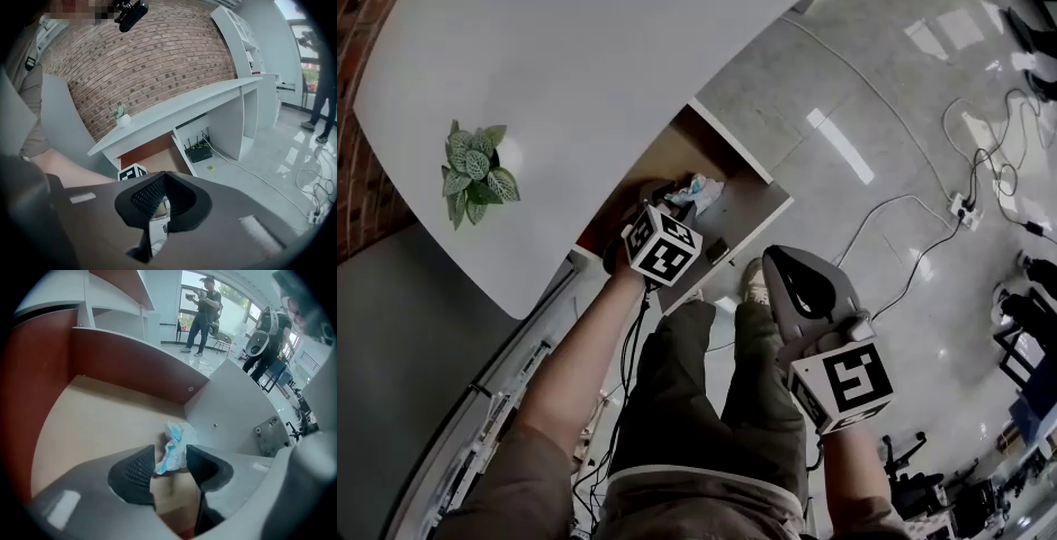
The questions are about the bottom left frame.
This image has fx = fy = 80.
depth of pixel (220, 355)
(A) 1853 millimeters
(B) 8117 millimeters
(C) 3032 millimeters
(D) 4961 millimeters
A
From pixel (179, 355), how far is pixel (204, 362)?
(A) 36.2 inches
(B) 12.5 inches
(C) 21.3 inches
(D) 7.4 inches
C
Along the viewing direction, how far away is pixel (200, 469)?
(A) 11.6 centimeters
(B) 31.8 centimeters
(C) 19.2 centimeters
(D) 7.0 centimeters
D
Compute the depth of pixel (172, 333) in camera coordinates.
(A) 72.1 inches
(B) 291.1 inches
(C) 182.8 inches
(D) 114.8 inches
A
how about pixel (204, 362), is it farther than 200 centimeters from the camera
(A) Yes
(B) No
B
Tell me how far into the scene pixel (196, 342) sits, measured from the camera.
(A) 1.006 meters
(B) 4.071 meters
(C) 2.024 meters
C
